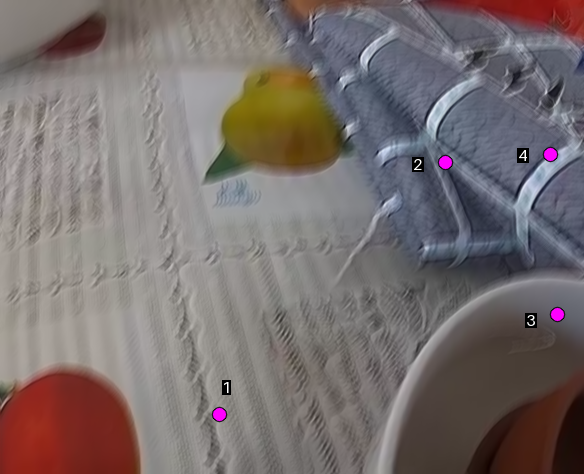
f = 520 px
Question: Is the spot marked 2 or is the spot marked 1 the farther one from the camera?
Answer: spot marked 2

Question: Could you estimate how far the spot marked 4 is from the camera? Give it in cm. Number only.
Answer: 14.1

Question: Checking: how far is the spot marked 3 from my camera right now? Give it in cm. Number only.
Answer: 11.8

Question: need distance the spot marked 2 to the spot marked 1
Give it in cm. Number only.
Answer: 11.8

